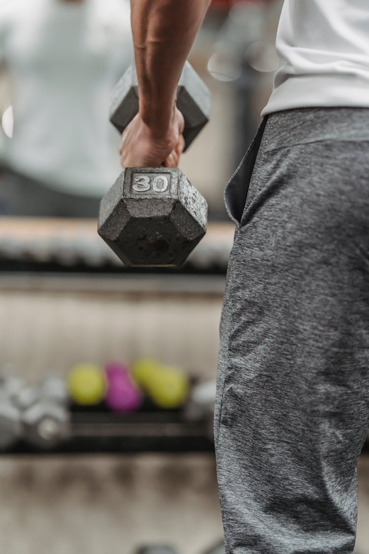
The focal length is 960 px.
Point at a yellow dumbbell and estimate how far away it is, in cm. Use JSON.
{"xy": [86, 384], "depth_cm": 204.8}
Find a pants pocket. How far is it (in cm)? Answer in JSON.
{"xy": [243, 179], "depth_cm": 122.6}
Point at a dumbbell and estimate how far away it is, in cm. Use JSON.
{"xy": [156, 193], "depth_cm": 123.4}
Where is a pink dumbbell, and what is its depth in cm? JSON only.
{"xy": [121, 389], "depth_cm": 202.5}
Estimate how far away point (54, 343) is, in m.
2.23
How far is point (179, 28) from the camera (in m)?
1.14
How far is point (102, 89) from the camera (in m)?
2.56
